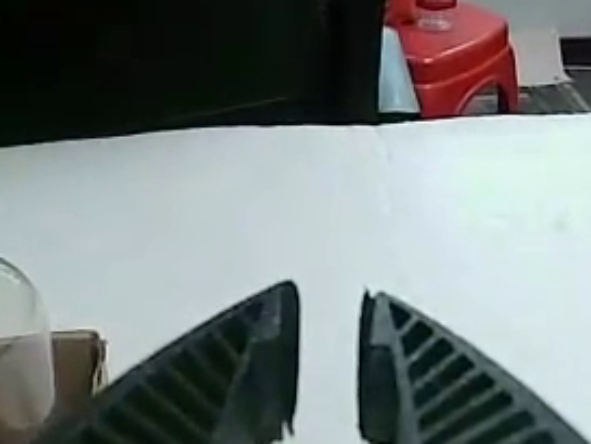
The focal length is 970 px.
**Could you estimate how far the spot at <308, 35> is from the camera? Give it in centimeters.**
Somewhere near 65.4 cm.

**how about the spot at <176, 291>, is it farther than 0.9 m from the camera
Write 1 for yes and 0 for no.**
0

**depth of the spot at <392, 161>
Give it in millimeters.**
455 mm, roughly.

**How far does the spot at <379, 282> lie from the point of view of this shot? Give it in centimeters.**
Around 37.9 cm.

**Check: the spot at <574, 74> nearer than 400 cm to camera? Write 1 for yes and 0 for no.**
1

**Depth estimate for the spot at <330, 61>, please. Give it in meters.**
0.669 m.

